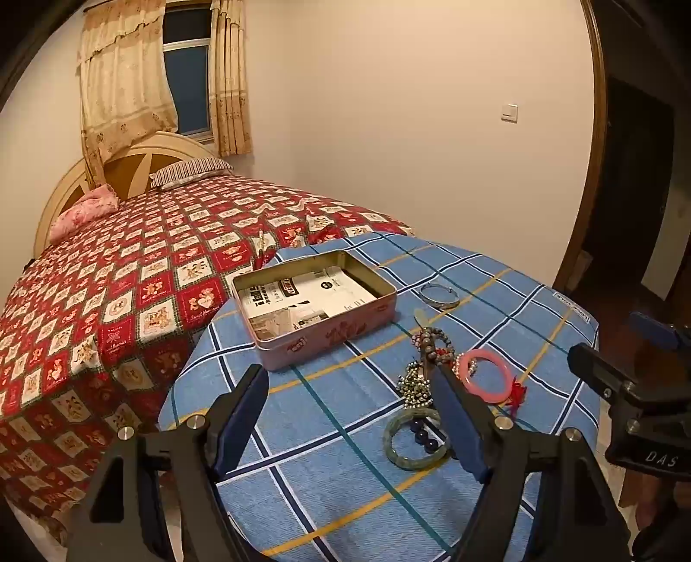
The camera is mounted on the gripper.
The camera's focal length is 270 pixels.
The camera is separated from the spot at pixel [456, 187] by 1.309 meters.
The estimated depth of the spot at pixel [179, 312] from the camera is 0.402 meters.
The spot at pixel [480, 491] appears at a camera distance of 0.169 meters.
The extra depth of the spot at pixel [253, 143] over the spot at pixel [123, 314] is 1.674 meters.
The spot at pixel [447, 396] is at a depth of 0.092 meters.
The spot at pixel [473, 157] lies at roughly 1.146 meters from the camera.
